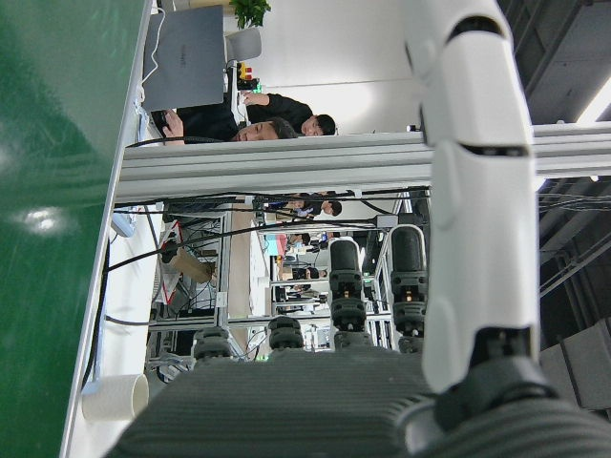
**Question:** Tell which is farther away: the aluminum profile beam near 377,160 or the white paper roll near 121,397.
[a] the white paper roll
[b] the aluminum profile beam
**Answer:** a

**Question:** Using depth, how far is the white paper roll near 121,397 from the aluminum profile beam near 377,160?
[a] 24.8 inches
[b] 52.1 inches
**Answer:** a

